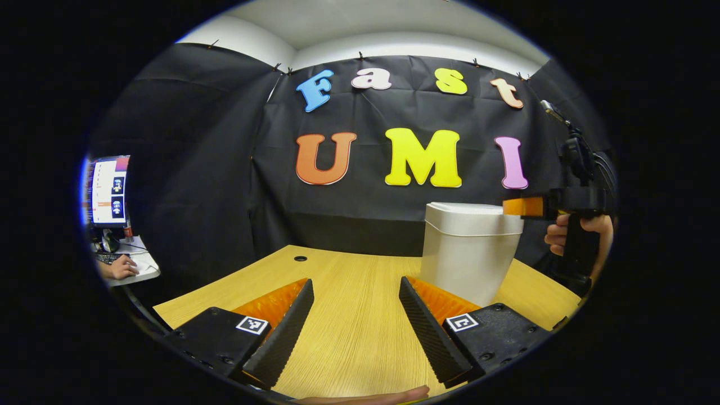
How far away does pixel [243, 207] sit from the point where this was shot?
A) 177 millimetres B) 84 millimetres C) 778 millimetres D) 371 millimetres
C

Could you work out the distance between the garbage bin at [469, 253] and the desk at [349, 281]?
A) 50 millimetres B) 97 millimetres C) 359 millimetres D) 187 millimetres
C

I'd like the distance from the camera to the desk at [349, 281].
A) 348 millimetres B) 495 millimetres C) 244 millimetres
B

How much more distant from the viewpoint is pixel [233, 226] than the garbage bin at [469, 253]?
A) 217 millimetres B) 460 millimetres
B

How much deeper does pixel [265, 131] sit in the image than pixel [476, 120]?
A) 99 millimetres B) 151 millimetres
B

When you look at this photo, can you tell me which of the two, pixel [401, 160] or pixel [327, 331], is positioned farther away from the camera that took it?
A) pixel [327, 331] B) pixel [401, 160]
B

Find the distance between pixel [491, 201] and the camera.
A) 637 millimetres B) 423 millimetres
A

